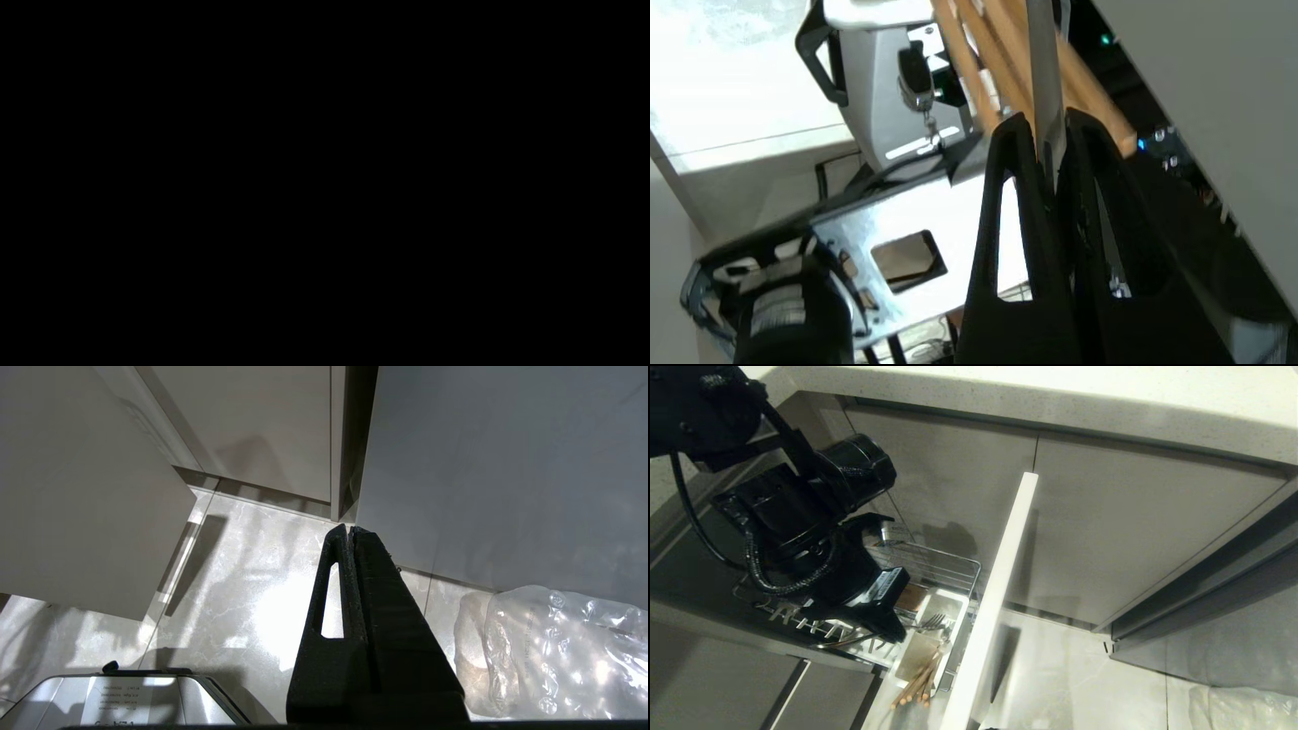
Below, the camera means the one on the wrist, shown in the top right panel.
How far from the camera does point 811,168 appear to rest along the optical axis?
1181 mm

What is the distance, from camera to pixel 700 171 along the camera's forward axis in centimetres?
111.7

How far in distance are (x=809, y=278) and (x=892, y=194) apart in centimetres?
9.0

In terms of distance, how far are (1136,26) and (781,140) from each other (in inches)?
39.14

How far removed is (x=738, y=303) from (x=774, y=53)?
665mm

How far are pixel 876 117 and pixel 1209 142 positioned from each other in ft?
1.983

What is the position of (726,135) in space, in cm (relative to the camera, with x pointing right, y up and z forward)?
(-47.5, 9.1, 107.5)

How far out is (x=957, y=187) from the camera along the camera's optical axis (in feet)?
1.458

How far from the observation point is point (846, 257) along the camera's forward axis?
46.3 cm

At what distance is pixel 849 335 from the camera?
1.415ft

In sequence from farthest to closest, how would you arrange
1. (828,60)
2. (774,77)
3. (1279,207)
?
(774,77) → (828,60) → (1279,207)

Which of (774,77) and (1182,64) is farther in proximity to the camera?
(774,77)

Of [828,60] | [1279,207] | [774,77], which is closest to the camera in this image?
[1279,207]

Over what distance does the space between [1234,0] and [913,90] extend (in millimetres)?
347

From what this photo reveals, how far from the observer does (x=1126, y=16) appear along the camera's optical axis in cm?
22.5

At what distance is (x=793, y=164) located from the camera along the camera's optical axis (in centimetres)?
116.4

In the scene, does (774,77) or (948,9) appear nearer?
(948,9)

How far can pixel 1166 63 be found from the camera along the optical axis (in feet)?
0.691

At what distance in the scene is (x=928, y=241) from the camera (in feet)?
1.538

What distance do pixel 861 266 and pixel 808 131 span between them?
0.700m

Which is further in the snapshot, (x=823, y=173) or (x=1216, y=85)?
(x=823, y=173)

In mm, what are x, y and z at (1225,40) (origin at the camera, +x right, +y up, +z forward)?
(89, 51, 184)

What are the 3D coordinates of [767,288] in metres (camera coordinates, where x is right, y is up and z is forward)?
(-0.159, -0.082, 0.437)
